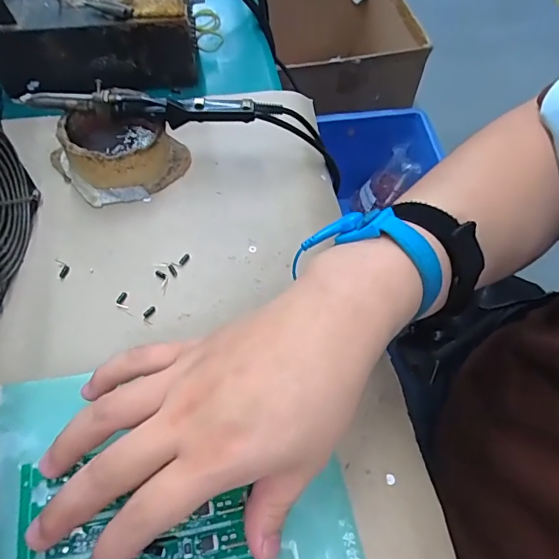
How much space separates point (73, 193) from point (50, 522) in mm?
257

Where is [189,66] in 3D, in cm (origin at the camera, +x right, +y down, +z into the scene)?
(-8.5, -20.1, 44.3)

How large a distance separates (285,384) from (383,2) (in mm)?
1488

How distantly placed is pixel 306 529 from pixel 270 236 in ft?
0.677

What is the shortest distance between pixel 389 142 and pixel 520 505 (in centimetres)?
101.0

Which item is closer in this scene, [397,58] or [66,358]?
[66,358]

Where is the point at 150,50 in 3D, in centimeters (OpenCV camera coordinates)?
(-11.6, -20.6, 42.3)

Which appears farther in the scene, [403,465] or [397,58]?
[397,58]

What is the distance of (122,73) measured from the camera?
43.8 centimetres

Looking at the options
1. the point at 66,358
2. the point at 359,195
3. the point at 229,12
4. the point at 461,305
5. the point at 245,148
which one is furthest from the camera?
the point at 359,195

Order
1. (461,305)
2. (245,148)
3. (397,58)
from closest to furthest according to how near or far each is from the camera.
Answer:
(461,305) → (245,148) → (397,58)

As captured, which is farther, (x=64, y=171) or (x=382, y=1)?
(x=382, y=1)

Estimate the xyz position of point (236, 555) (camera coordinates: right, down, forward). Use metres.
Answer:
(-0.023, 0.145, 0.247)

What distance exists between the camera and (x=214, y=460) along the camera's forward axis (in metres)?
0.210

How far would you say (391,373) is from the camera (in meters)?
0.342

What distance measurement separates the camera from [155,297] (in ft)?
1.122

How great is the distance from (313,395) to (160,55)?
0.356m

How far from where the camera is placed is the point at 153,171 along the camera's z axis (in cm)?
38.2

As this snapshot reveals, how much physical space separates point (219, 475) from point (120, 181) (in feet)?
0.840

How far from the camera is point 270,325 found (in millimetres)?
235

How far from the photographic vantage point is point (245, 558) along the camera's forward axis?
247 millimetres

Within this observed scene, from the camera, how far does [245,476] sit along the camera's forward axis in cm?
21.1

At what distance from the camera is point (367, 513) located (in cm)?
27.4
